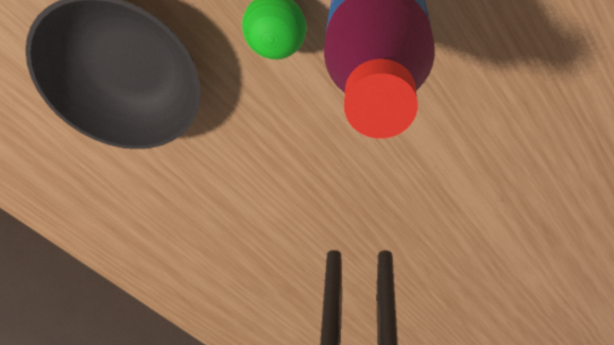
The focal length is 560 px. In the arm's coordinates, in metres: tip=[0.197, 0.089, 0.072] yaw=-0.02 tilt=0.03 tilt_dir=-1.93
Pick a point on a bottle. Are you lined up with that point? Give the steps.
Bottle: pixel (378, 38)
Going straight down, the gripper lands at: (362, 122)
Error right in the picture ~ 0.006 m
Error up in the picture ~ 0.024 m
Picture right, in the arm's axes = (cos(yaw), sin(yaw)) = (cos(-0.02), sin(-0.02)) = (1.000, -0.020)
Picture up, in the arm's axes = (-sin(yaw), cos(yaw)) = (0.020, 1.000)
Move = error right * picture right + error up * picture up = 0.006 * (1.000, -0.020) + 0.024 * (0.020, 1.000) = (0.006, 0.024) m
Goal = tip + move = (0.197, 0.089) + (0.006, 0.024) = (0.203, 0.113) m
Distance to move = sqrt(0.006**2 + 0.024**2) = 0.025 m
Lined up (within 0.02 m)? 0.025 >= 0.02, so no
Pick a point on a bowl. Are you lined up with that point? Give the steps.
Bowl: pixel (113, 71)
Going straight down, the gripper lands at: (362, 122)
Error right in the picture ~ -0.175 m
Error up in the picture ~ -0.059 m (as if seen from straight overhead; perspective puts the point's pixel above the landing spot)
Picture right, in the arm's axes = (cos(yaw), sin(yaw)) = (cos(-0.02), sin(-0.02)) = (1.000, -0.020)
Picture up, in the arm's axes = (-sin(yaw), cos(yaw)) = (0.020, 1.000)
Move = error right * picture right + error up * picture up = -0.175 * (1.000, -0.020) + (-0.059) * (0.020, 1.000) = (-0.176, -0.055) m
Goal = tip + move = (0.197, 0.089) + (-0.176, -0.055) = (0.021, 0.034) m
Distance to move = sqrt((-0.176)**2 + (-0.055)**2) = 0.184 m
Lined up (within 0.02 m)? 0.184 >= 0.02, so no
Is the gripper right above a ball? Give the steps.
Ball: pixel (274, 26)
Going straight down, the gripper lands at: (362, 122)
Error right in the picture ~ -0.054 m
Error up in the picture ~ -0.009 m (as if seen from straight overhead; perspective puts the point's pixel above the landing spot)
Picture right, in the arm's axes = (cos(yaw), sin(yaw)) = (cos(-0.02), sin(-0.02)) = (1.000, -0.020)
Picture up, in the arm's axes = (-sin(yaw), cos(yaw)) = (0.020, 1.000)
Move = error right * picture right + error up * picture up = -0.054 * (1.000, -0.020) + (-0.009) * (0.020, 1.000) = (-0.054, -0.008) m
Goal = tip + move = (0.197, 0.089) + (-0.054, -0.008) = (0.143, 0.081) m
Distance to move = sqrt((-0.054)**2 + (-0.008)**2) = 0.055 m
Lined up (within 0.02 m)? 0.055 >= 0.02, so no
